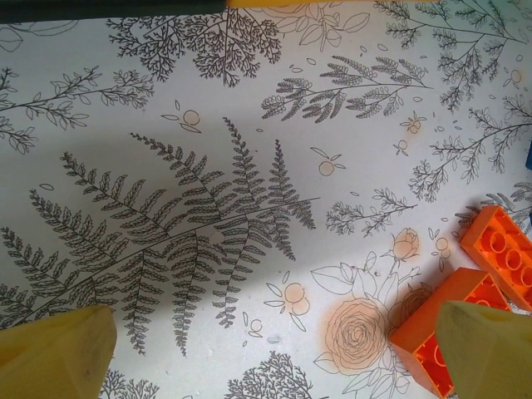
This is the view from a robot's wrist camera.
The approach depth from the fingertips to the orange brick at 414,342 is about 0.046 m.
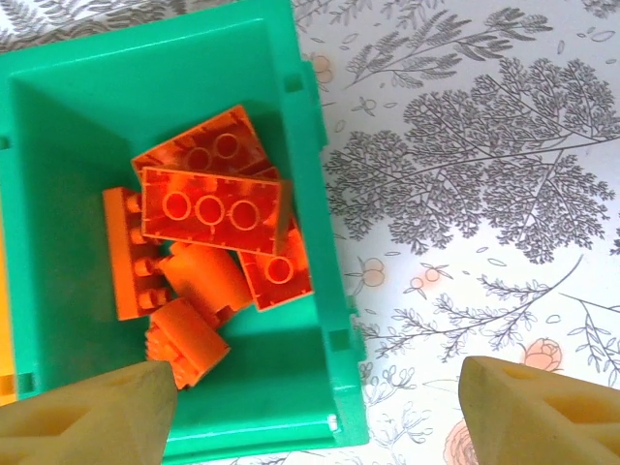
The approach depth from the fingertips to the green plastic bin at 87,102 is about 0.106 m.
